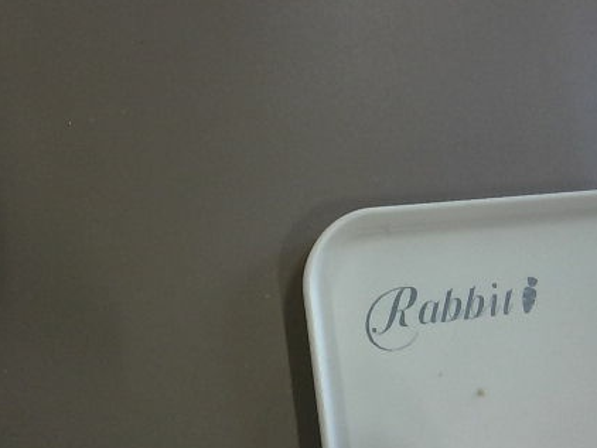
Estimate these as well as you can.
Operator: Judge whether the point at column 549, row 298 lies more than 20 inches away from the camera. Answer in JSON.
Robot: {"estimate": false}
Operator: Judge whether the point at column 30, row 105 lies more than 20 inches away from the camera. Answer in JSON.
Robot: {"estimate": false}
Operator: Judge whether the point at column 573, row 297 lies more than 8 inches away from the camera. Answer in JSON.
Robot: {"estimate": true}
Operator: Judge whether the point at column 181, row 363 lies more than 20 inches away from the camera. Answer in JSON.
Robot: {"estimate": false}
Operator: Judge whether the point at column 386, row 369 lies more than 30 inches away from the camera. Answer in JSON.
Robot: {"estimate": false}
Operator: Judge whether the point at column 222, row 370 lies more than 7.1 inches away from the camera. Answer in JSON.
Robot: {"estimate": true}
